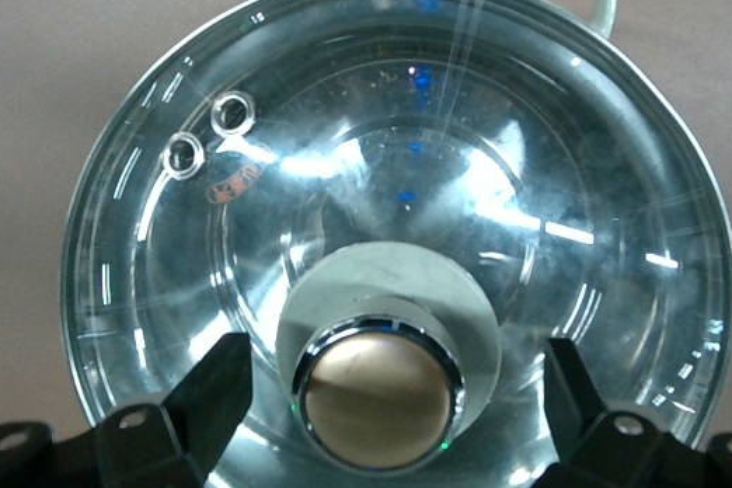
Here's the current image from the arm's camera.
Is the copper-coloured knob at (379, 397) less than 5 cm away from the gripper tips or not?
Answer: yes
